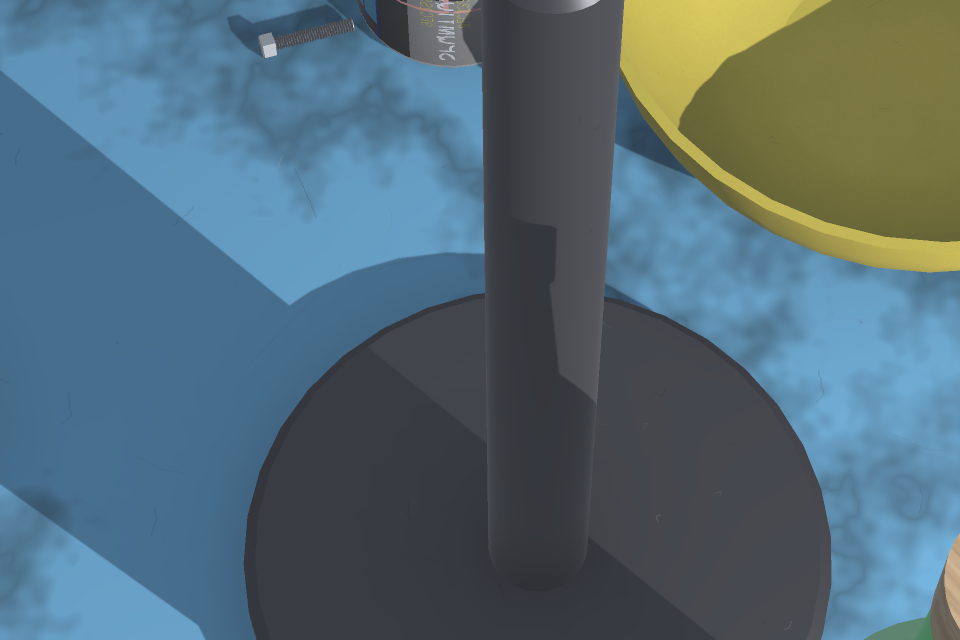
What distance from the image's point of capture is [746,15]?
775 millimetres

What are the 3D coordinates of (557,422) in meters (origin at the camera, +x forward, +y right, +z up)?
(0.606, 0.016, -0.022)

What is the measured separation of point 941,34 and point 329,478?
20.9 centimetres

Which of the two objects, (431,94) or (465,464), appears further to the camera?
(431,94)

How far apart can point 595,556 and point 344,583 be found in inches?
2.40

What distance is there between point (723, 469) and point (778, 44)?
13.0cm

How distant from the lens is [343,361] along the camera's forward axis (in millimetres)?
722

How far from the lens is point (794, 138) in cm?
75.9

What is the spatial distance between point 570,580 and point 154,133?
6.77 inches

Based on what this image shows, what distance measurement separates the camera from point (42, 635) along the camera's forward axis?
0.704 m

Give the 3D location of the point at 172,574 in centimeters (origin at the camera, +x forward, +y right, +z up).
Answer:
(71.1, -7.6, -6.3)

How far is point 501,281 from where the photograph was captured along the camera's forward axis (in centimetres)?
55.6

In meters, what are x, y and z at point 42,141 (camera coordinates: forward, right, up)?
(0.766, -0.116, 0.047)

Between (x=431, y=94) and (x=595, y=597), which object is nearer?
(x=595, y=597)

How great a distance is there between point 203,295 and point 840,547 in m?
0.175

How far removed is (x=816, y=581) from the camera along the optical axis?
0.693 m

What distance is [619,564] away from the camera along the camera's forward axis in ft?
2.283

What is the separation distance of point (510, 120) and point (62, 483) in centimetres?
26.0

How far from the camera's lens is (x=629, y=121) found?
76.7cm

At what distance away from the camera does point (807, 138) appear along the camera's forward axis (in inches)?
29.91
